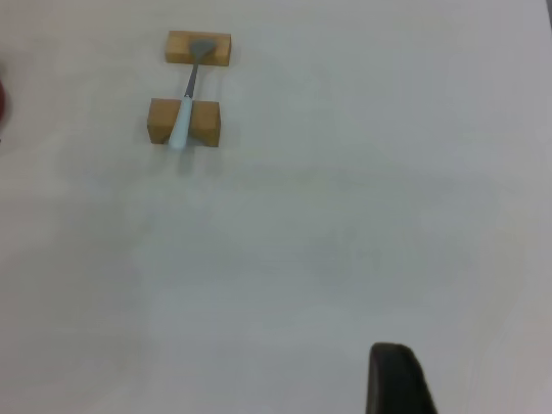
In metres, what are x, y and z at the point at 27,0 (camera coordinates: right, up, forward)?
(-0.259, 0.215, 0.649)

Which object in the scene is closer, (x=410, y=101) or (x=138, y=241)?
(x=138, y=241)

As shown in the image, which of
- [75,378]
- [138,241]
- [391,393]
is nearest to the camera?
[391,393]

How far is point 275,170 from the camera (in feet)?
1.82

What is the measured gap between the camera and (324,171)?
1.822ft

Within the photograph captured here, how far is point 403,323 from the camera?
48.7cm

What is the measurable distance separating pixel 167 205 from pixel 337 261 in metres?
0.15

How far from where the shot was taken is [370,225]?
0.53 metres

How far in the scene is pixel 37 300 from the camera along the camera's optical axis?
0.49m

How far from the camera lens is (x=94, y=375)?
458 millimetres

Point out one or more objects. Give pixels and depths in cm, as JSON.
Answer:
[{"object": "spoon", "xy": [185, 102], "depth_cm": 54.9}]

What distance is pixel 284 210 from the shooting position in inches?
21.04

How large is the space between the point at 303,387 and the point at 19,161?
1.039ft

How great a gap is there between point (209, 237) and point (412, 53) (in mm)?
283

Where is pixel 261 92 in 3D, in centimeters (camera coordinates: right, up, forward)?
(-1.4, 11.0, 59.8)

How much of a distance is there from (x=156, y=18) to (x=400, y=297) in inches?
14.76

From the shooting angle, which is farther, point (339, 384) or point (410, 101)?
point (410, 101)

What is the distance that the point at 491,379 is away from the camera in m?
0.47
